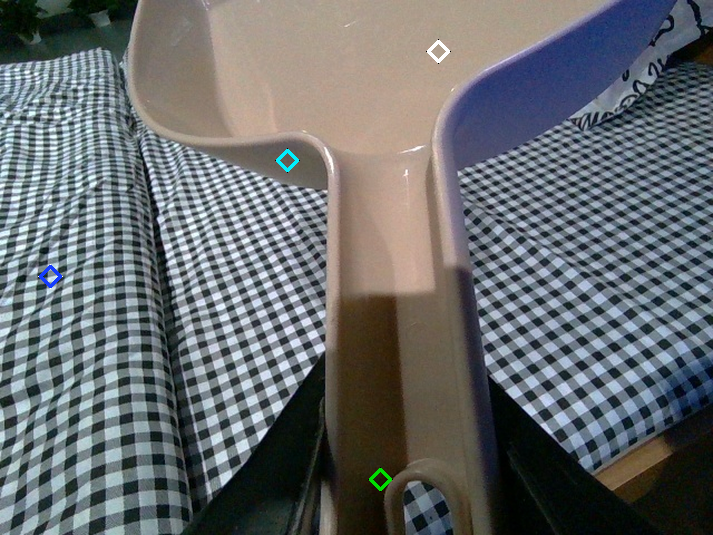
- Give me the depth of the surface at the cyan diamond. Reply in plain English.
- Relative to the camera, the surface at the cyan diamond sits at a depth of 12.0 cm.
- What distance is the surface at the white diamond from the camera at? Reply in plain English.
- The image puts the surface at the white diamond at a depth of 17.7 cm.
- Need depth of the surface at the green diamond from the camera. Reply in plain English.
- From the look of it, the surface at the green diamond is 8.1 cm from the camera.
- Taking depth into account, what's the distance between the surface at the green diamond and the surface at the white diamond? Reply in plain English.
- The distance of the surface at the green diamond from the surface at the white diamond is about 16.2 cm.
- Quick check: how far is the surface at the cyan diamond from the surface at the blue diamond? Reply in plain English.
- The distance of the surface at the cyan diamond from the surface at the blue diamond is about 51.7 cm.
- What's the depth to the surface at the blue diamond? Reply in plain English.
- The surface at the blue diamond appears at a camera distance of 51.2 cm.
